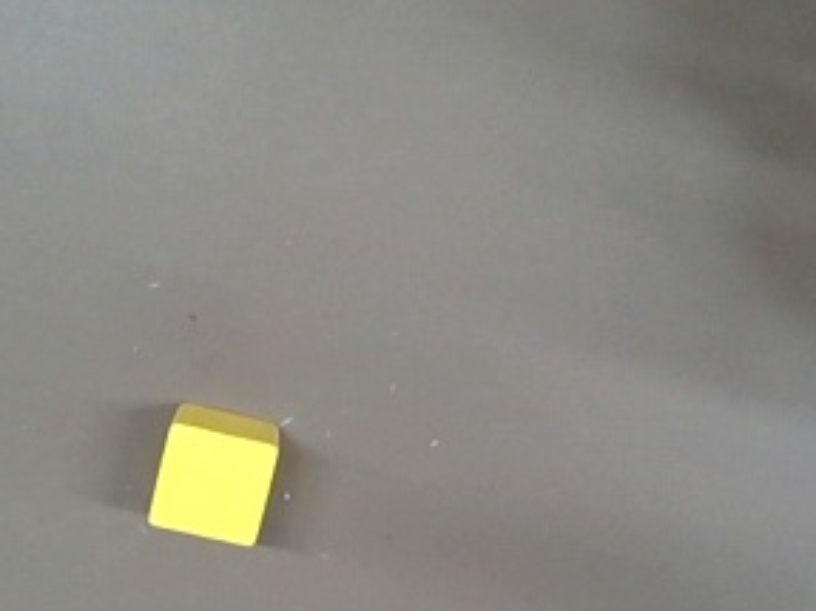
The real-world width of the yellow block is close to 4.8 cm.
